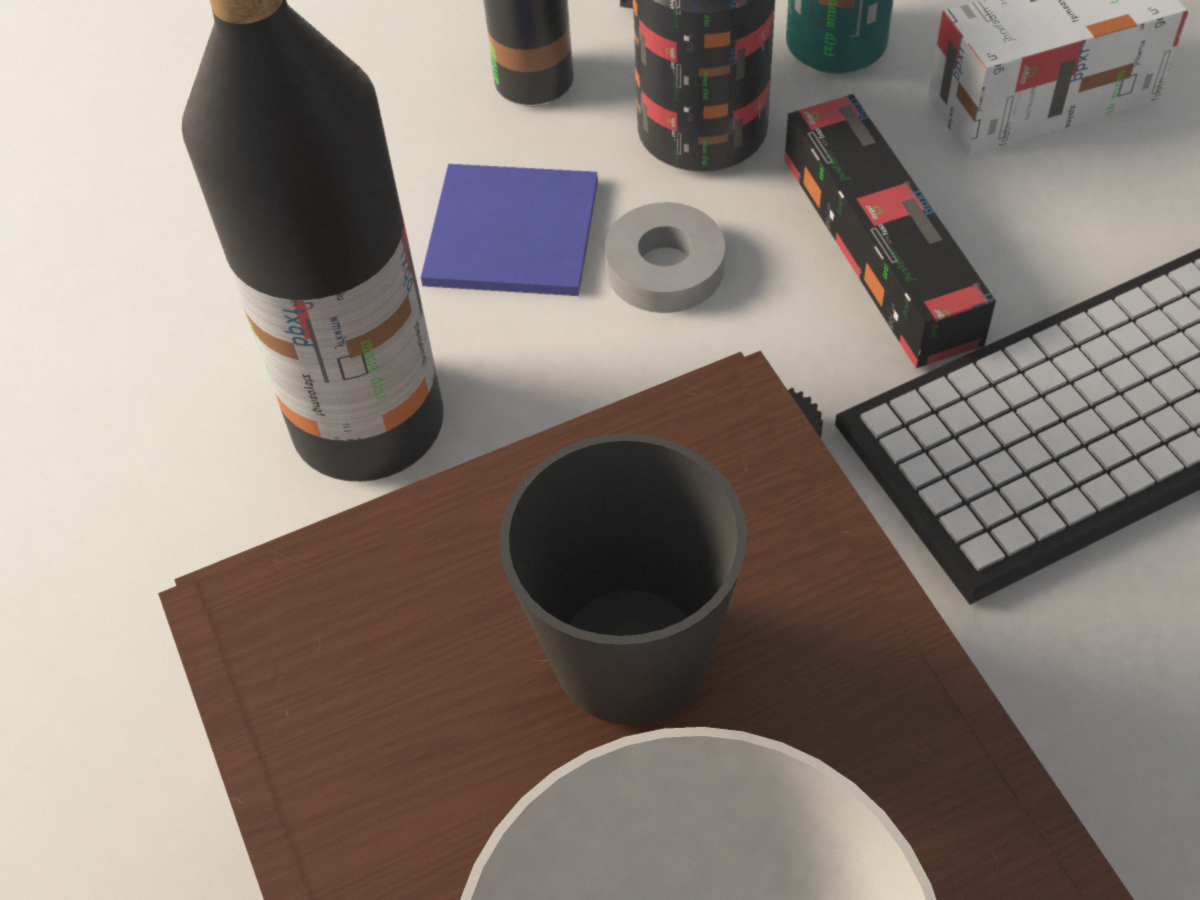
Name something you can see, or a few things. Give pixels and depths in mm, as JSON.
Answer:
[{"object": "cup", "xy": [625, 569], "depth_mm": 569}, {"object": "tile", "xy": [511, 230], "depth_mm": 955}]

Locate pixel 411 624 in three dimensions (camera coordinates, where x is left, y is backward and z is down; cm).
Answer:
(7.0, -57.9, 6.5)

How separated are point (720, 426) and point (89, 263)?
0.512 metres

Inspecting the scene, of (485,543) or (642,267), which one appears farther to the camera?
(642,267)

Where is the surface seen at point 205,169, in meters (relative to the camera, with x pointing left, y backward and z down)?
(0.172, -0.682, -0.123)

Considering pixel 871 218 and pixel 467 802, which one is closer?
pixel 467 802

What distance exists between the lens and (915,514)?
820 mm

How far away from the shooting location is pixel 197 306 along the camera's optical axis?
37.12 inches

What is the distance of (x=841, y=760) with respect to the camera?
54.1 centimetres

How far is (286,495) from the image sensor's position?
86.1 centimetres

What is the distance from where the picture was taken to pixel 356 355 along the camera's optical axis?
77.7 cm

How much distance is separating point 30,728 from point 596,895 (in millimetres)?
403

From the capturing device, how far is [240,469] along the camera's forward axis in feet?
2.863

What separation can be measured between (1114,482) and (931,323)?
129 mm

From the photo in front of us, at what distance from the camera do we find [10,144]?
1.031 metres

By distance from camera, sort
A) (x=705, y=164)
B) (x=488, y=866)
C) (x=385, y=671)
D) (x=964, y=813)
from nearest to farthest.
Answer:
(x=488, y=866) < (x=964, y=813) < (x=385, y=671) < (x=705, y=164)

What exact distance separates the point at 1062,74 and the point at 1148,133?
8.0 cm

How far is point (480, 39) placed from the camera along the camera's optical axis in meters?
1.069
